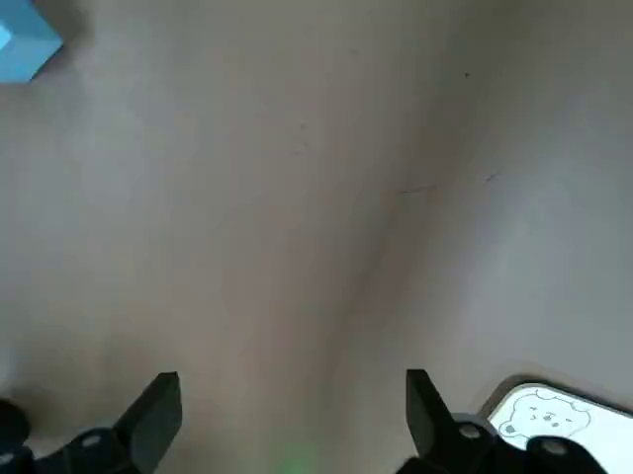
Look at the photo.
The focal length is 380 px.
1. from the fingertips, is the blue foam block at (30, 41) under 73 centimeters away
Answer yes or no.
Yes.
